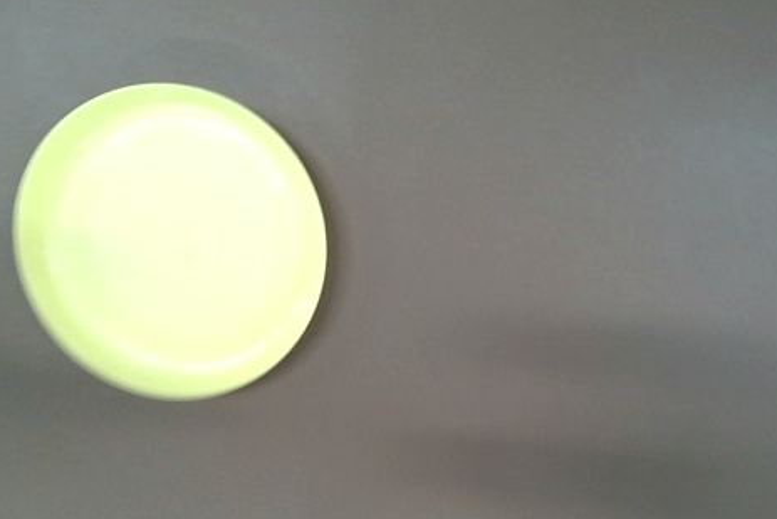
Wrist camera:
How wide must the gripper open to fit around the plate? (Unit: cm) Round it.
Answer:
About 18 centimetres, judging by the image.
